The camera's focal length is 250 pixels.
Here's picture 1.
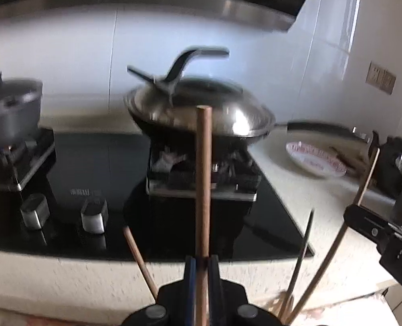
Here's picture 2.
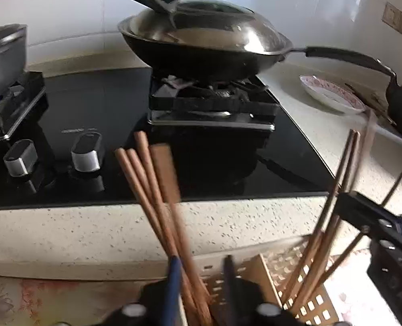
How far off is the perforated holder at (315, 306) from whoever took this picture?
About 7.6 in from the camera.
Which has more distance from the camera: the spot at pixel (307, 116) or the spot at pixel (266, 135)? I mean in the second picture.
The spot at pixel (307, 116), it's more distant.
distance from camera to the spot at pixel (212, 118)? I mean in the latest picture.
15.5 in, roughly.
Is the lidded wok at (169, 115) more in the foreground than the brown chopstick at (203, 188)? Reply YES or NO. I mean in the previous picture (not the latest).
NO
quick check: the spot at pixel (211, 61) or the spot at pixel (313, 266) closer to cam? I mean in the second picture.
The closer one is the spot at pixel (313, 266).
